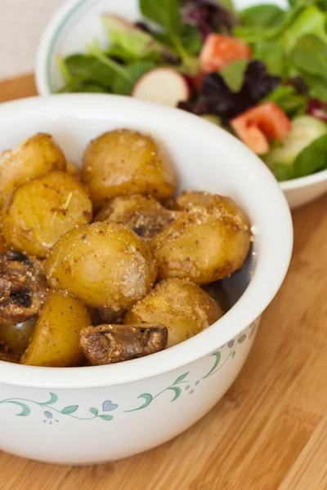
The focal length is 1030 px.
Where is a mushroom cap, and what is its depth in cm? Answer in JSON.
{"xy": [121, 342], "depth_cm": 39.9}
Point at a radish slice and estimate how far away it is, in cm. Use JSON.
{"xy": [162, 86], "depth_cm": 63.6}
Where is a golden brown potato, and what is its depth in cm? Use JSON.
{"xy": [102, 265], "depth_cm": 41.9}
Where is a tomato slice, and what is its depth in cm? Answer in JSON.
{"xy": [262, 126], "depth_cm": 60.8}
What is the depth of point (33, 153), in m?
0.47
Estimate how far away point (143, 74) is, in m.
0.65
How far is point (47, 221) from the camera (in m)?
0.45
